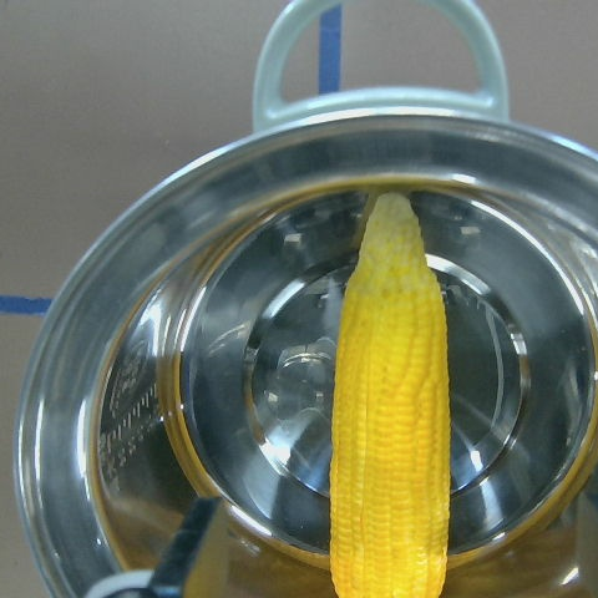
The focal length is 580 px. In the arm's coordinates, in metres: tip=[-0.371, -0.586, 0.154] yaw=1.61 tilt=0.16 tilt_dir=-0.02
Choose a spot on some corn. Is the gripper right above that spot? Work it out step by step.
Corn: at (389, 470)
Going straight down, the gripper lands at: (386, 412)
Error right in the picture ≈ 0.001 m
Error up in the picture ≈ -0.024 m
Picture right, in the arm's axes = (cos(yaw), sin(yaw)) = (cos(1.61), sin(1.61)) = (-0.039, 0.999)
Picture up, in the arm's axes = (-sin(yaw), cos(yaw)) = (-0.999, -0.039)
Move = error right · picture right + error up · picture up = 0.001 · (-0.039, 0.999) + (-0.024) · (-0.999, -0.039) = (0.024, 0.002) m
Target = tip + move = (-0.371, -0.586) + (0.024, 0.002) = (-0.347, -0.584) m
Distance to move = √(0.024² + 0.002²) = 0.024 m
Lined up (within 0.02 m)? 0.024 ≥ 0.02, so no
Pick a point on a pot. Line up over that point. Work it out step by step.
Pot: at (178, 380)
Going straight down, the gripper lands at: (386, 412)
Error right in the picture ≈ -0.092 m
Error up in the picture ≈ -0.004 m
Picture right, in the arm's axes = (cos(yaw), sin(yaw)) = (cos(1.61), sin(1.61)) = (-0.039, 0.999)
Picture up, in the arm's axes = (-sin(yaw), cos(yaw)) = (-0.999, -0.039)
Move = error right · picture right + error up · picture up = -0.092 · (-0.039, 0.999) + (-0.004) · (-0.999, -0.039) = (0.008, -0.092) m
Target = tip + move = (-0.371, -0.586) + (0.008, -0.092) = (-0.363, -0.678) m
Distance to move = √(0.008² + (-0.092)²) = 0.092 m
Lined up to begin with (within 0.02 m)? 0.092 ≥ 0.02, so no
